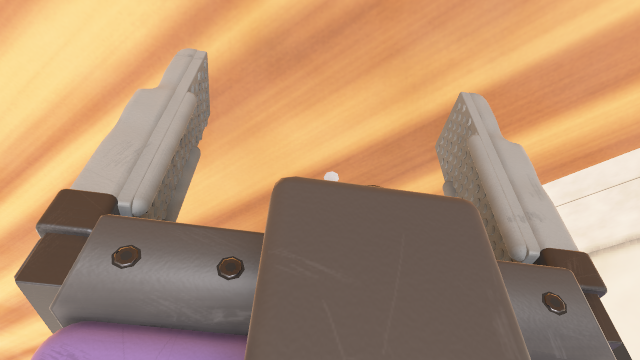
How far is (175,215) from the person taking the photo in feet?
0.384

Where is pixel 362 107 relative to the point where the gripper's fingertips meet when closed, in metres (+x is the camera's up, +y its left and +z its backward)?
(0.006, -0.017, -0.041)

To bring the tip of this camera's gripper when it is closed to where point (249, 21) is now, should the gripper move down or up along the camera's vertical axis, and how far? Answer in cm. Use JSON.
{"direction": "up", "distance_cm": 3.7}

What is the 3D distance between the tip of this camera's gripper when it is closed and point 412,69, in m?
0.050

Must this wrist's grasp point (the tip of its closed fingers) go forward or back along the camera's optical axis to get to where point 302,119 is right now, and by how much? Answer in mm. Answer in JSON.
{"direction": "forward", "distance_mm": 47}

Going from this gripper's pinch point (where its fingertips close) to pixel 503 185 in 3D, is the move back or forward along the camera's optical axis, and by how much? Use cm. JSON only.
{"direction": "back", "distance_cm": 4.2}

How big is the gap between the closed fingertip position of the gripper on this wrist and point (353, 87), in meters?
0.038

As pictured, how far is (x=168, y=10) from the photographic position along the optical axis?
6.49 inches

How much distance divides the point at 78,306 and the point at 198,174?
177 millimetres

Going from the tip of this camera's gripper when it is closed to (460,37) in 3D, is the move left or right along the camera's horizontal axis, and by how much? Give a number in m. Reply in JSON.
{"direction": "right", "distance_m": 0.056}

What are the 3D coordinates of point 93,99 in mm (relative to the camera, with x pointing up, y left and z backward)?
(40, 114, -197)

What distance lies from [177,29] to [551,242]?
0.162m

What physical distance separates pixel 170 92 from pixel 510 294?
10.4 cm

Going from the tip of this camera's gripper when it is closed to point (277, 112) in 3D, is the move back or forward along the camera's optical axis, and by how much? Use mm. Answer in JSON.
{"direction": "forward", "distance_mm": 44}

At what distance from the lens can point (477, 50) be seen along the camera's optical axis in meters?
0.174

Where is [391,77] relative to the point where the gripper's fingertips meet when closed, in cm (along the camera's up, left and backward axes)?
(1.8, -2.9, -2.9)

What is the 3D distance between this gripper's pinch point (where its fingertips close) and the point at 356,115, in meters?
0.047

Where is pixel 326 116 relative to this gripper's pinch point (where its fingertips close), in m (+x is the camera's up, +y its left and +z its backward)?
(0.002, 0.001, -0.045)

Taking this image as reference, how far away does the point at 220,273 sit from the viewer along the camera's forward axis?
68mm

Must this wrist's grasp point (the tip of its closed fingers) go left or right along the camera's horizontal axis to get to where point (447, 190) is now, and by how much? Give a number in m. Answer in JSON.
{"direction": "right", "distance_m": 0.042}
